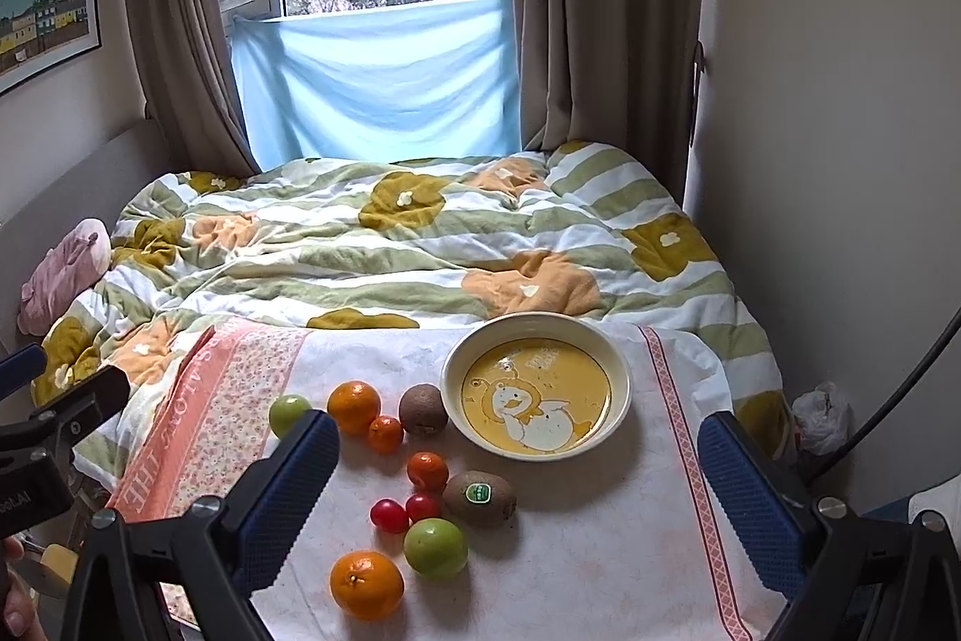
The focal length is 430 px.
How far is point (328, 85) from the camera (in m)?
1.396
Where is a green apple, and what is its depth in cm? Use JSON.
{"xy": [436, 550], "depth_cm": 28.3}
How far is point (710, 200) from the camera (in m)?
1.304
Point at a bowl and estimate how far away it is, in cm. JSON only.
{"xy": [533, 388], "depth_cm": 46.0}
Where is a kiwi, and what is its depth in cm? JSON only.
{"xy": [479, 497], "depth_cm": 33.0}
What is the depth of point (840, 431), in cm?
64.4
